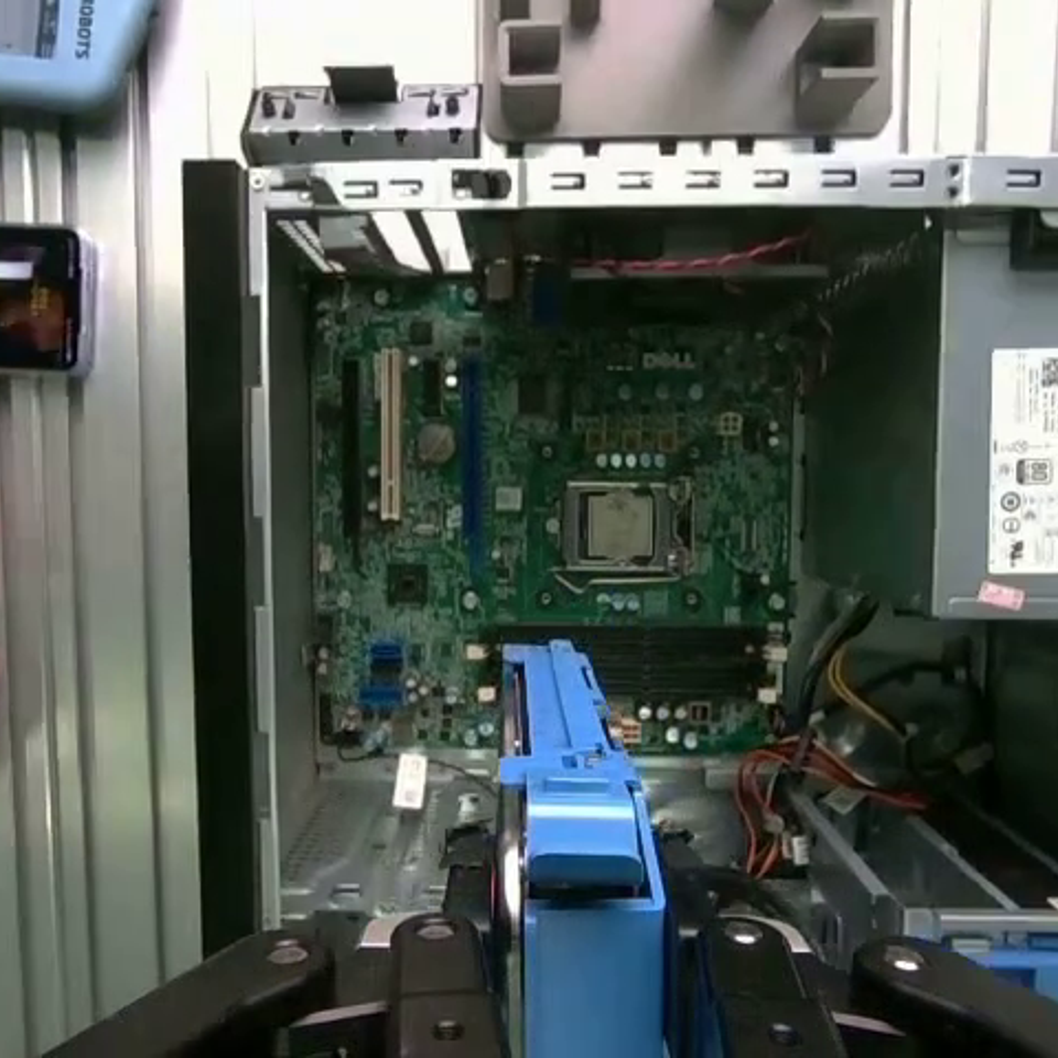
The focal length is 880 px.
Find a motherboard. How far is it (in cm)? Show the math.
Location: (541, 472)
Opposite edges: (316, 510), (790, 521)
Size in the image = √((790 - 316)² + (521 - 510)²) = 474 px
Actual size ≈ 24.4 cm
Depth = focal length · actual size / size in the image = 880 · 24.4 / 474 = 45.3 cm
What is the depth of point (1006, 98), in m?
0.442
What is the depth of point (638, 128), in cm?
44.6
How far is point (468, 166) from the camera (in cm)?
28.7
